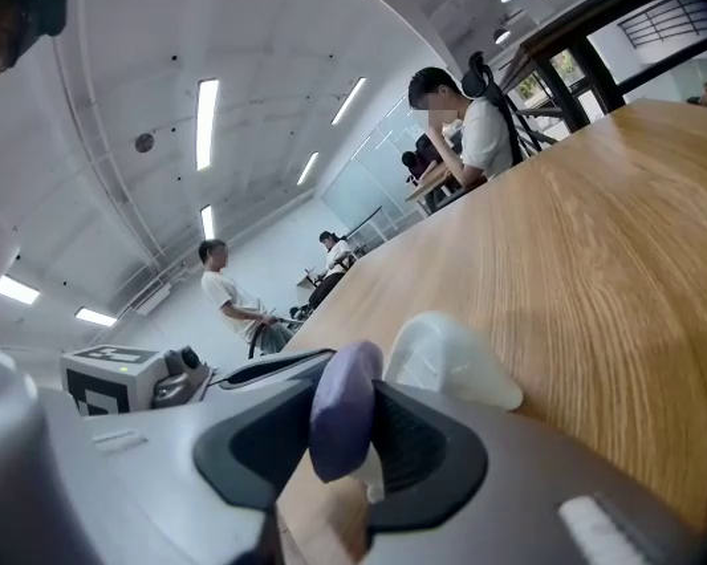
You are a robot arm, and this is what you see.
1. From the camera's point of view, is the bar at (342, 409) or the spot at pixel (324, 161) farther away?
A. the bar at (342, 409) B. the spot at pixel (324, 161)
B. the spot at pixel (324, 161)
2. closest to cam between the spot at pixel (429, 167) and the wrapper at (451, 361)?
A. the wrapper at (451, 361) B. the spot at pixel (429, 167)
A. the wrapper at (451, 361)
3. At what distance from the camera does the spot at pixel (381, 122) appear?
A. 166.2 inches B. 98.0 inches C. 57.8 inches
A. 166.2 inches
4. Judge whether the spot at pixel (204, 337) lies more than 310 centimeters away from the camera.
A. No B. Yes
B. Yes
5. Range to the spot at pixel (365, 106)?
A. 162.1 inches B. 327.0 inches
A. 162.1 inches
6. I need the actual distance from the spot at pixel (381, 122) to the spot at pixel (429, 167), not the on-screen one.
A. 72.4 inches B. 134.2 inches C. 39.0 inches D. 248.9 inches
B. 134.2 inches
